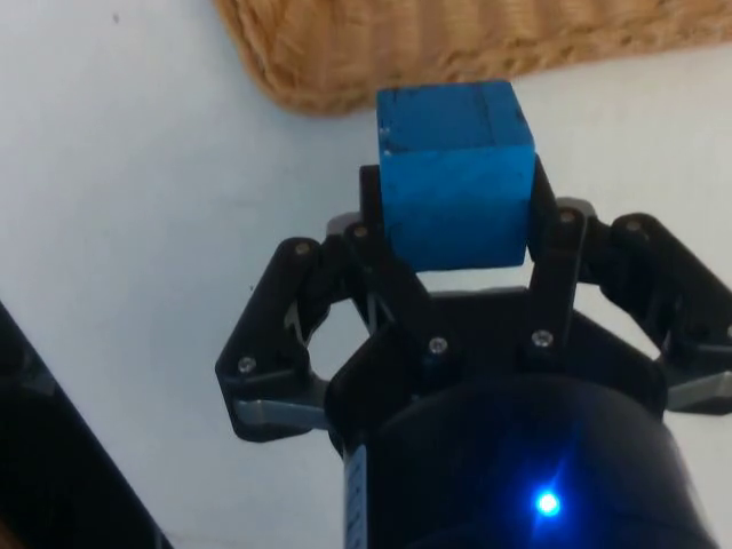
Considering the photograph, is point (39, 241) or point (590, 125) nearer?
point (590, 125)

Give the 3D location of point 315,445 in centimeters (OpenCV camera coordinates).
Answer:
(-4.4, 13.2, 58.1)

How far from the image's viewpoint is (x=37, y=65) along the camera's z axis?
0.390m

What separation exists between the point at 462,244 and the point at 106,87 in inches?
11.09

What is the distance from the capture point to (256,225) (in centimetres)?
44.7

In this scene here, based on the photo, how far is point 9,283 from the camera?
0.488m

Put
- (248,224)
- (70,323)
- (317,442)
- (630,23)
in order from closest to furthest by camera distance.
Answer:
(630,23), (248,224), (70,323), (317,442)

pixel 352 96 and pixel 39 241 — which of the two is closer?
pixel 352 96

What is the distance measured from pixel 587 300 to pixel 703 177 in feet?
0.355

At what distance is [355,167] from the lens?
1.375ft

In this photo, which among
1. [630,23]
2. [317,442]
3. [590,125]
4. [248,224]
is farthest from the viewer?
[317,442]

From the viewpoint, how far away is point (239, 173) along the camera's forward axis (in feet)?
1.393

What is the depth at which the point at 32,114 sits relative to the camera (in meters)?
0.408

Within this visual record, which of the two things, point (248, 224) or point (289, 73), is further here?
point (248, 224)

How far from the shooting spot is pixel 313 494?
2.044ft

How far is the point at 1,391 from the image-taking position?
1519 millimetres

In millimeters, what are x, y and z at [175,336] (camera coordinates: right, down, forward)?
(-141, 37, 511)

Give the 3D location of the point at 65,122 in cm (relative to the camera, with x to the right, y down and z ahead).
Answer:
(-17.7, -9.6, 41.0)

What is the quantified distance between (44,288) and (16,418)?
121.0 cm

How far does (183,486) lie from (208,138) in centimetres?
34.6

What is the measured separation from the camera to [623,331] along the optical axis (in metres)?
0.492

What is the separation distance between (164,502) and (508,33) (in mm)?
511

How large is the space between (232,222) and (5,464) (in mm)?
1311
